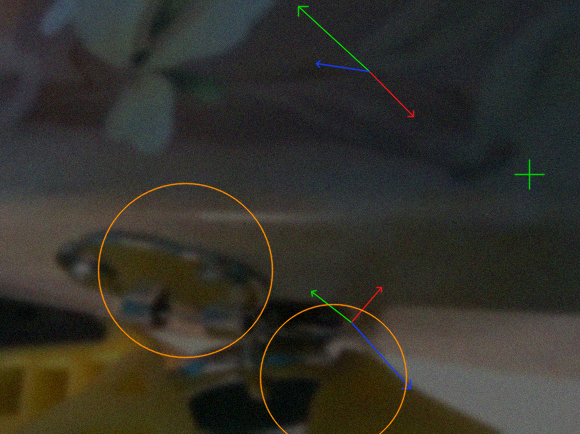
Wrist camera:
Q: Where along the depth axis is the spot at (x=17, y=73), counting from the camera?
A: About 7.9 centimetres
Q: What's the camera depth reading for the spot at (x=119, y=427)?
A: About 7.3 centimetres
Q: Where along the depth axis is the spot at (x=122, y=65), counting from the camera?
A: About 7.0 centimetres
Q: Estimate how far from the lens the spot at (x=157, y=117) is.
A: About 6.4 centimetres
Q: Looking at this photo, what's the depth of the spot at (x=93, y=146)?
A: About 6.8 centimetres
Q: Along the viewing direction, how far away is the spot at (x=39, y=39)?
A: About 7.9 centimetres
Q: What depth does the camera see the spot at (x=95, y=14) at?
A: About 7.5 centimetres
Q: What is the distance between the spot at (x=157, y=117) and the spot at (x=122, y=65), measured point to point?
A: About 1.0 centimetres
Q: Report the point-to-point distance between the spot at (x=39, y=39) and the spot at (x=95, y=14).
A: About 0.9 centimetres
